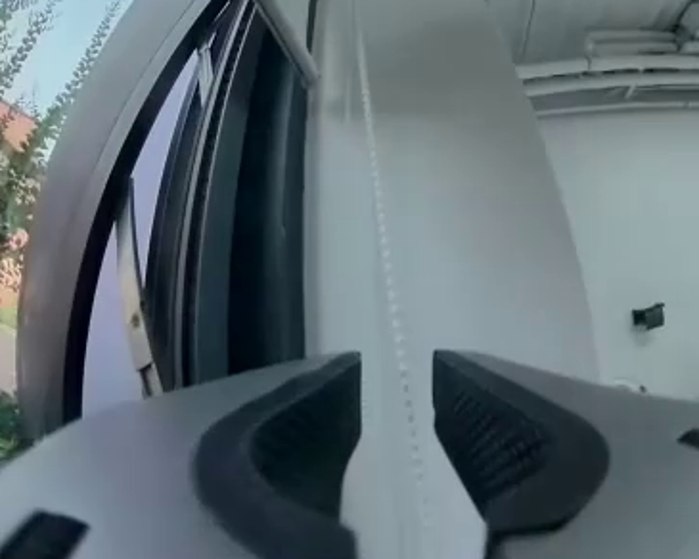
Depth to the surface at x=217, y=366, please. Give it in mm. 199 millimeters
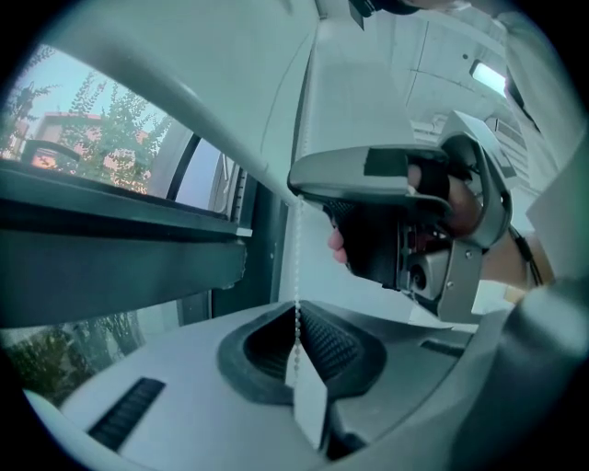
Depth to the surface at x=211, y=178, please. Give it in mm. 255 millimeters
